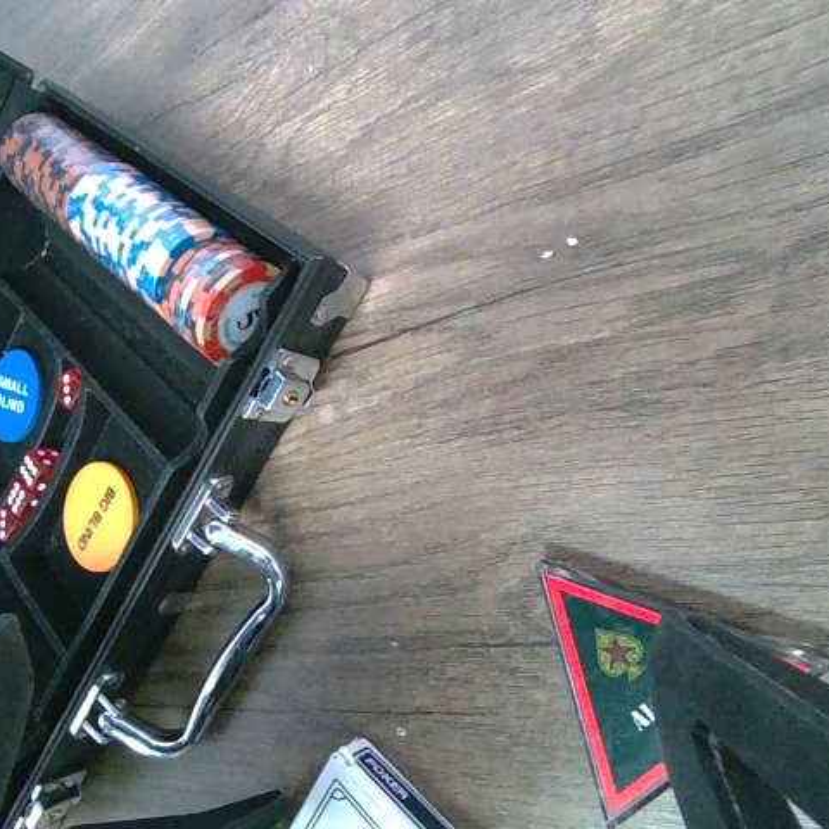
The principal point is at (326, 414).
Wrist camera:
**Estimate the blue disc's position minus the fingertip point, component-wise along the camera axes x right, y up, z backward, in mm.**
(-163, 43, -250)

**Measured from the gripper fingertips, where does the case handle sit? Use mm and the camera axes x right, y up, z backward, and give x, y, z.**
(-43, -5, -143)

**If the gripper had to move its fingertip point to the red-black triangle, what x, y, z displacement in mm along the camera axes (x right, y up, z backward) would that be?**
(71, -20, -80)

